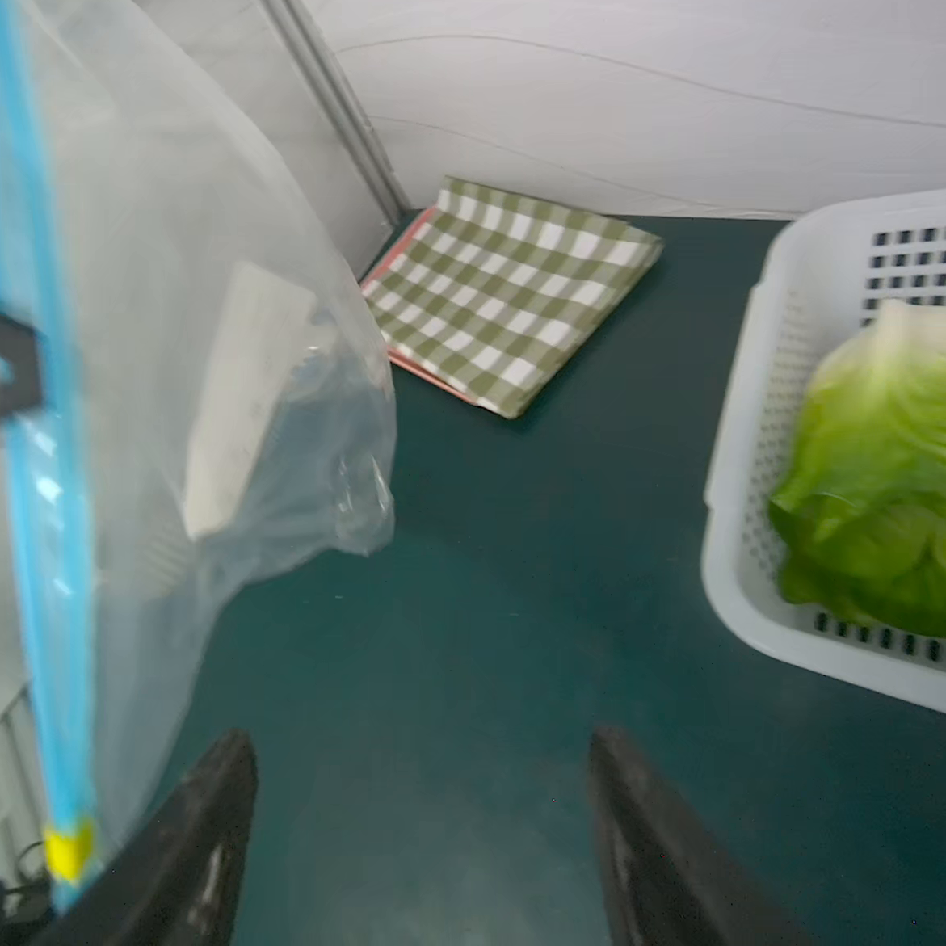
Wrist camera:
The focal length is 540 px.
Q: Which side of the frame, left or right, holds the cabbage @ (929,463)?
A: right
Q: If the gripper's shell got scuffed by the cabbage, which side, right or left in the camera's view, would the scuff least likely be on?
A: left
